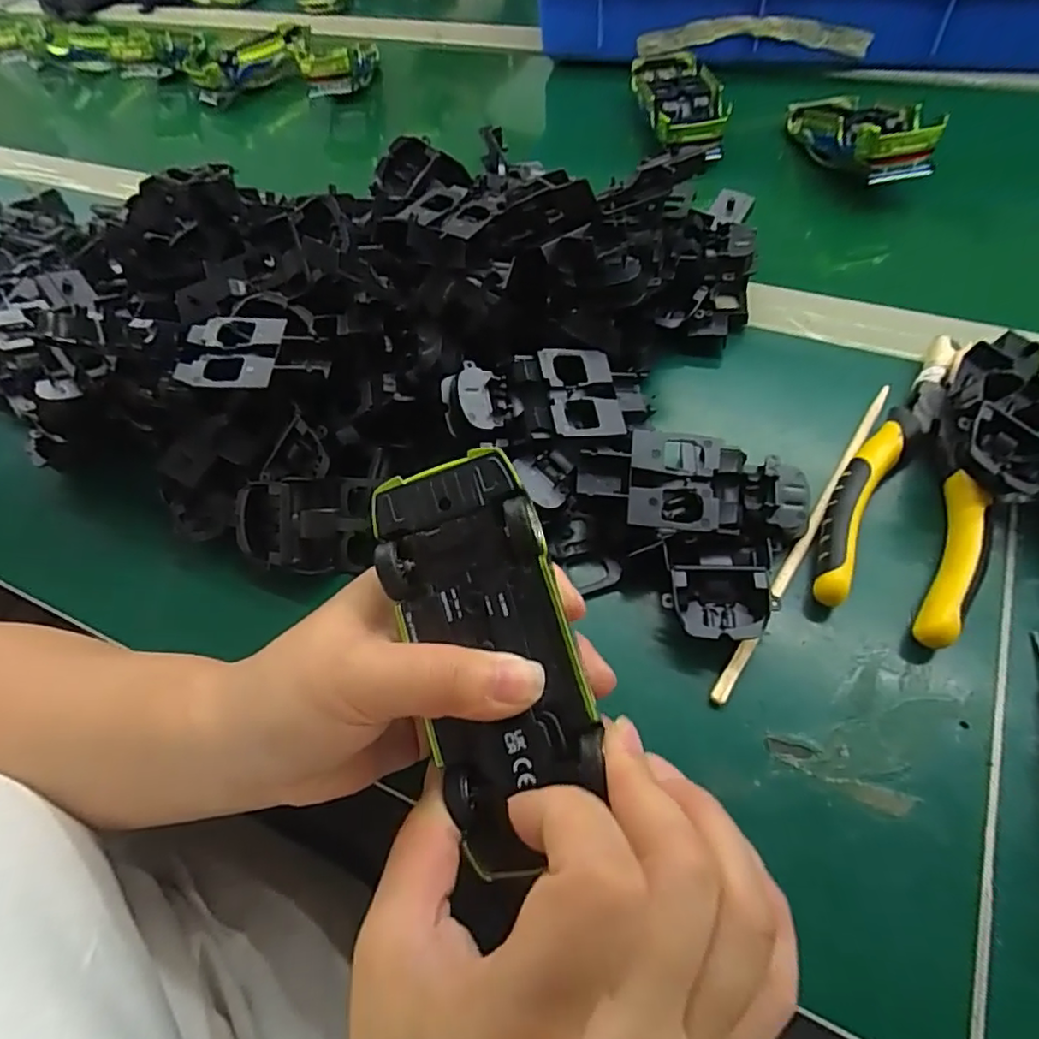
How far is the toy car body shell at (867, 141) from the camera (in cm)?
41.7
